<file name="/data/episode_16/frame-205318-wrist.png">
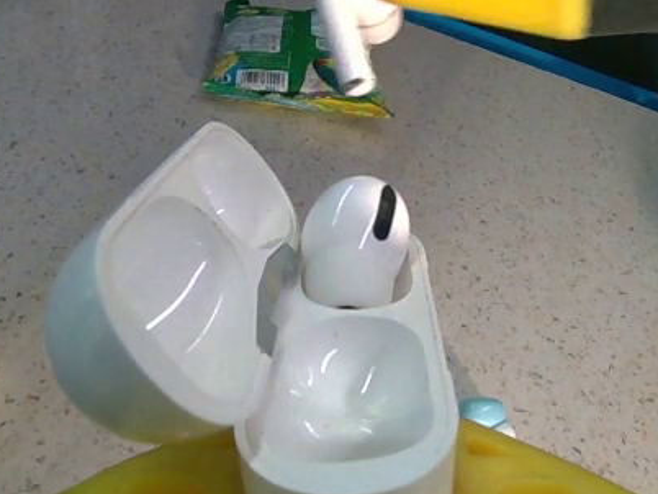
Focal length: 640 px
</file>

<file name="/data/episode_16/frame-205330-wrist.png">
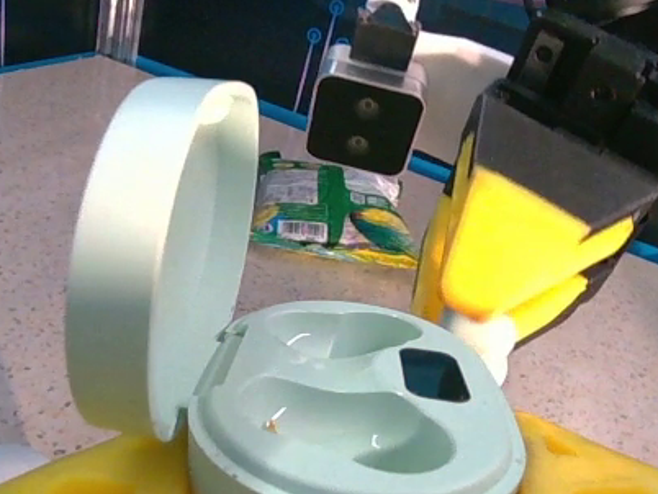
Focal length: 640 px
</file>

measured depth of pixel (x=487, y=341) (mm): 170
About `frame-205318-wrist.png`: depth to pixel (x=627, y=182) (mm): 481
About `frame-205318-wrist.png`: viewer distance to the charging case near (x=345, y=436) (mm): 59
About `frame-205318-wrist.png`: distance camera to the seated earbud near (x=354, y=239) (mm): 83
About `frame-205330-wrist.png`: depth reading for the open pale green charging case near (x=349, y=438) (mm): 71
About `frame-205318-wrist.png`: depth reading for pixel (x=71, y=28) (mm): 483
